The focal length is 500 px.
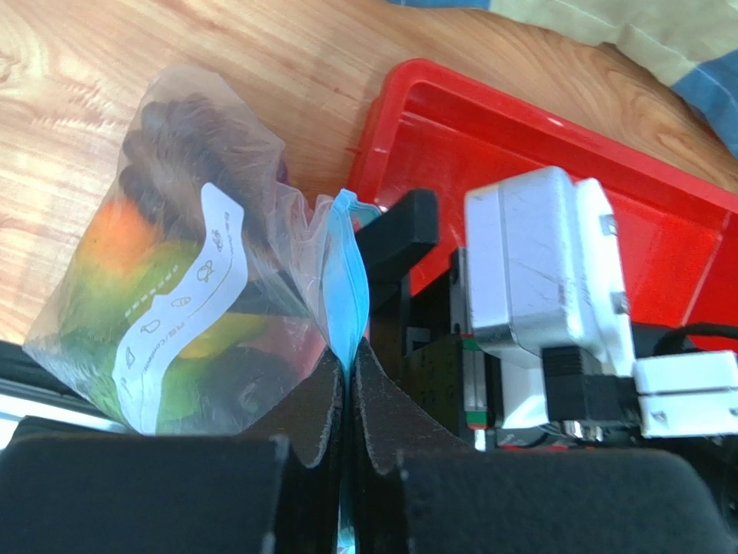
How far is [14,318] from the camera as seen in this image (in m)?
0.328

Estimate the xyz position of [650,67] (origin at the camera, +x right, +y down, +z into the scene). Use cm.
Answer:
(22.2, -16.5, 39.9)

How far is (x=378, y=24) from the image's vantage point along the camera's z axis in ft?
1.175

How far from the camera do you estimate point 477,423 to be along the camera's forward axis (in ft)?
0.527

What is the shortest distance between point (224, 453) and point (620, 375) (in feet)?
0.534

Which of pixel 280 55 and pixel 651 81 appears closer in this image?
pixel 280 55

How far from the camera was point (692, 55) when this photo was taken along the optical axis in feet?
1.254

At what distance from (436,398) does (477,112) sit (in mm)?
229

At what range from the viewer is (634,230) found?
481mm

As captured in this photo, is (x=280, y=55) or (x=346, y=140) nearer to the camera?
(x=280, y=55)

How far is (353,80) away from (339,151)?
5.1 cm

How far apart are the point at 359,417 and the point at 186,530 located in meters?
0.059

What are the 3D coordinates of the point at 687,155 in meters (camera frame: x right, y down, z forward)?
(0.304, -0.116, 0.484)

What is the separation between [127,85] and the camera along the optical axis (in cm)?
31.6

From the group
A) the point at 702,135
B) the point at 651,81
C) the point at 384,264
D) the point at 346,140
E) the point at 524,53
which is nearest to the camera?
the point at 384,264

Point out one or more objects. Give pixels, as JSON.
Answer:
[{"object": "zip-top bag", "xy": [188, 288]}]

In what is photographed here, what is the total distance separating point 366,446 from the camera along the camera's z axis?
0.241 ft

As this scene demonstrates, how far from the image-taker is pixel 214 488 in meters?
0.031
